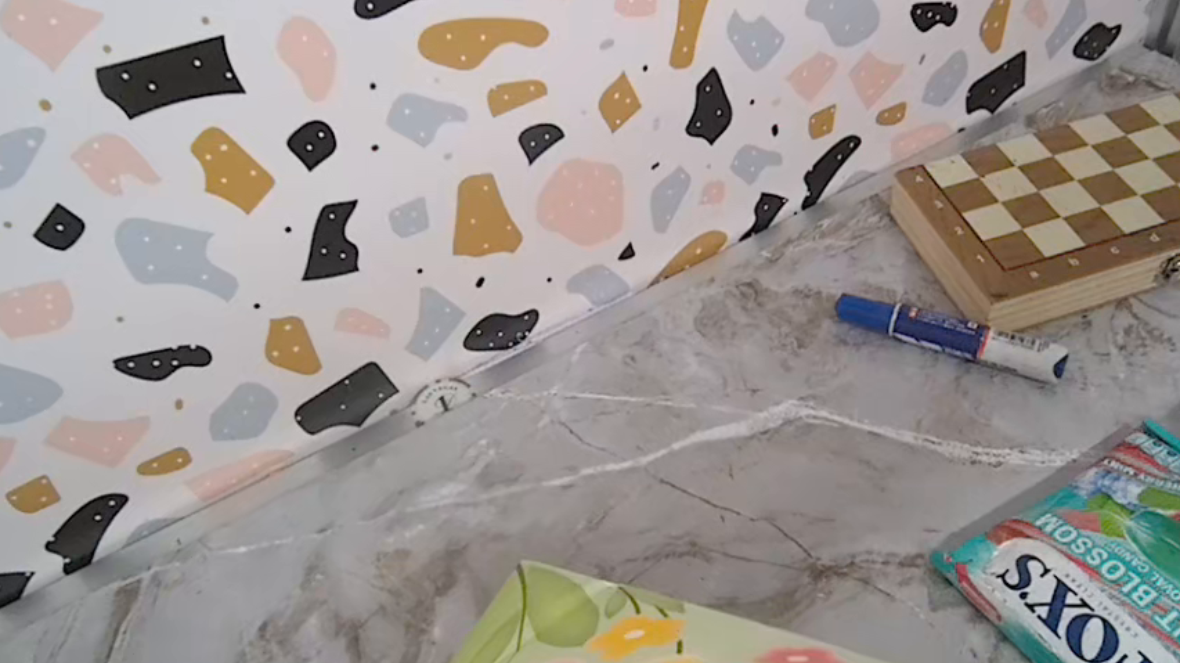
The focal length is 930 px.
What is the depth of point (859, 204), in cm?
61.5
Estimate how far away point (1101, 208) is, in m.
0.551
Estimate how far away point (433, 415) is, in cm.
55.5
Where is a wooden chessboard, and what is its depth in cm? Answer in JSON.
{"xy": [1110, 204], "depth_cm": 55.2}
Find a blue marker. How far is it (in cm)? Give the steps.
Position in the image: (934, 331)
Edge pixels: (838, 304), (1064, 368)
Size in the image = sqrt((1064 - 838)^2 + (368 - 304)^2) = 235 px
Actual size ≈ 12.8 cm
Depth = focal length * actual size / size in the image = 930 * 12.8 / 235 = 50.7 cm
